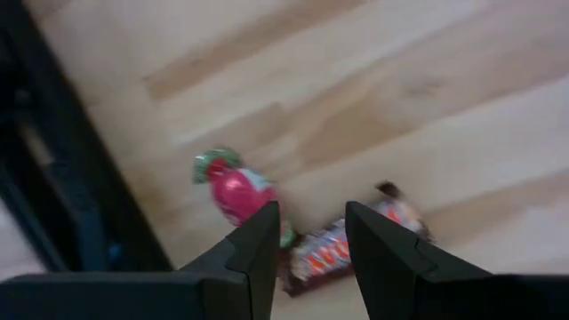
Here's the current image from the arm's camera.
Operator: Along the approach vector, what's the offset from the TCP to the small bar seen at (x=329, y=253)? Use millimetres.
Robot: 36 millimetres
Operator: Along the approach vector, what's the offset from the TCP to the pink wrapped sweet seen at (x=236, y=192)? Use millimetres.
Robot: 48 millimetres
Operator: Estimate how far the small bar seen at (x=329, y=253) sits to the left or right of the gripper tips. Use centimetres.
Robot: 1.3 centimetres right
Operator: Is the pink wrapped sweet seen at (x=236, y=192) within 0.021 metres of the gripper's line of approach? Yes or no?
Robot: no
